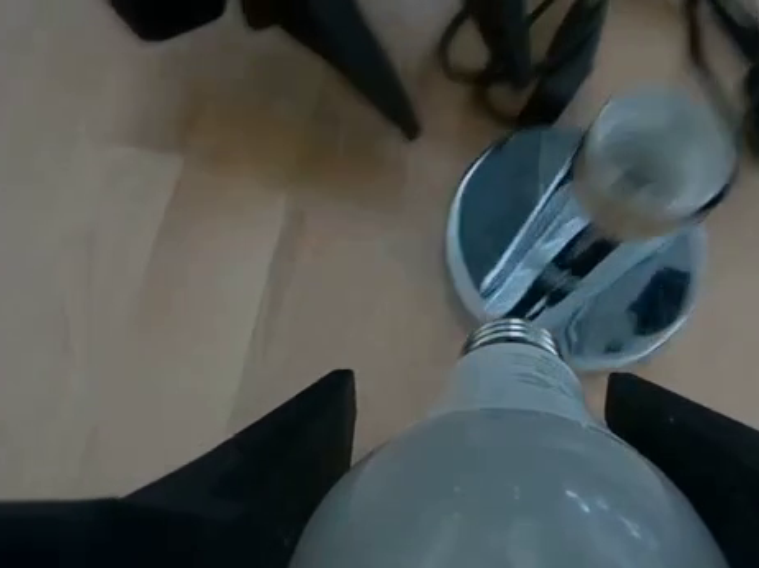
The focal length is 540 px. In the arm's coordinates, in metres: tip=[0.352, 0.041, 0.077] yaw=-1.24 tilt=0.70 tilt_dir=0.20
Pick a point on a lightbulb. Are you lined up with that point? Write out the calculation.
Lightbulb: pixel (511, 478)
Spot straight below the gripper: (434, 427)
Offset right in the picture: about -0.006 m, after correcting for the viewing angle (in raw pixels, the point is right of the landing spot)
Offset up in the picture: about -0.017 m
Picture right, in the arm's axes = (cos(yaw), sin(yaw)) = (cos(-1.24), sin(-1.24)) = (0.325, -0.946)
Picture up, in the arm's axes = (-sin(yaw), cos(yaw)) = (0.946, 0.325)
Move = offset right * picture right + offset up * picture up = -0.006 * (0.325, -0.946) + (-0.017) * (0.946, 0.325) = (-0.018, 0.000) m
New position = tip + move = (0.352, 0.041) + (-0.018, 0.000) = (0.334, 0.041) m
Length of the move = sqrt((-0.018)^2 + 0.000^2) = 0.018 m
Lined up (within 0.02 m)? 0.018 < 0.02, so yes
